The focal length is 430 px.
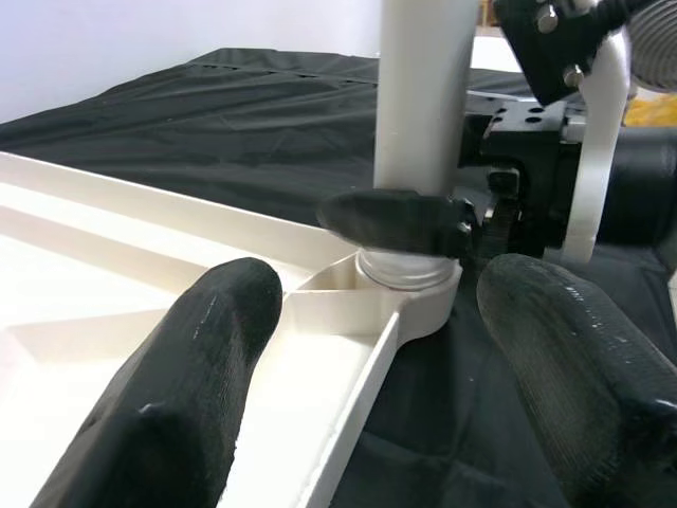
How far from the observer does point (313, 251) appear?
220 mm

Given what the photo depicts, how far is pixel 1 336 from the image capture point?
187mm

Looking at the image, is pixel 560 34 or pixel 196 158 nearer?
pixel 560 34

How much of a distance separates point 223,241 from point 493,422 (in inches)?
6.38

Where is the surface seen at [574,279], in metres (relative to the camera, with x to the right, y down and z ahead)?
(0.042, 0.005, 0.078)

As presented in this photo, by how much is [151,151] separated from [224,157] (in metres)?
0.070

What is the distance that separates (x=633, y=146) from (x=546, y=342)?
107 mm

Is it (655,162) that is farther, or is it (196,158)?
(196,158)

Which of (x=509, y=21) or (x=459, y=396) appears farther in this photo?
(x=459, y=396)

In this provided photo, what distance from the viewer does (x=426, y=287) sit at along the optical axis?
0.181 metres

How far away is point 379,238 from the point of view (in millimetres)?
170

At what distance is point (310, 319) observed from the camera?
19.3 centimetres

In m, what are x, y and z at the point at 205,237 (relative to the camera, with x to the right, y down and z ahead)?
(-0.078, -0.009, 0.244)

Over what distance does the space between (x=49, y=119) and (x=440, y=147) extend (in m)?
0.448

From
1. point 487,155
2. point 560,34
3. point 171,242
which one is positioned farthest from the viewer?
point 171,242

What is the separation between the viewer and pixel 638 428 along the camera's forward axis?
0.055 meters

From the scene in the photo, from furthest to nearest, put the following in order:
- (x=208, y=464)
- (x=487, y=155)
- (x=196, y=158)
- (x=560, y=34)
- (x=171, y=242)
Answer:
(x=196, y=158)
(x=171, y=242)
(x=487, y=155)
(x=560, y=34)
(x=208, y=464)

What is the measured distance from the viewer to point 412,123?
6.21 inches

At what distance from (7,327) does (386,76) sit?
7.60 inches

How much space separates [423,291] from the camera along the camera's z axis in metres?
0.182

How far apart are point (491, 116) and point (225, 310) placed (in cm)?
14.1

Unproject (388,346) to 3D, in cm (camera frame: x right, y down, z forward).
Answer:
(1.9, 3.9, 17.9)

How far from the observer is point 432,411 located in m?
0.175
